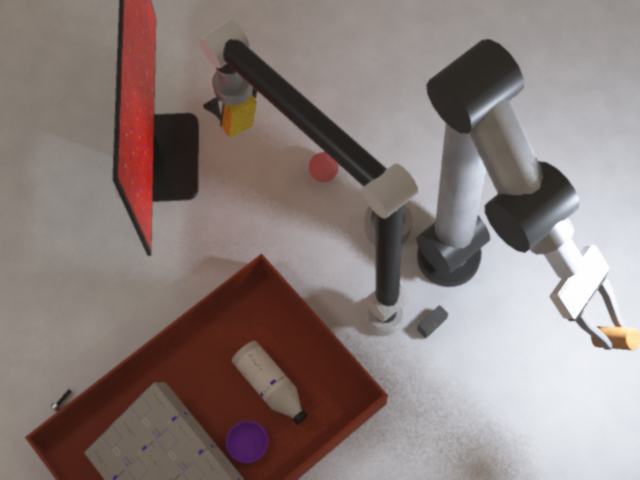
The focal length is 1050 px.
depth reading for the bowl at (246, 441) (m) = 2.12
the ball at (323, 167) range from camera (m) = 2.29
d(the ball at (323, 167), the monitor at (137, 127)) (m) = 0.44
the bottle at (269, 381) depth estimate (m) = 2.10
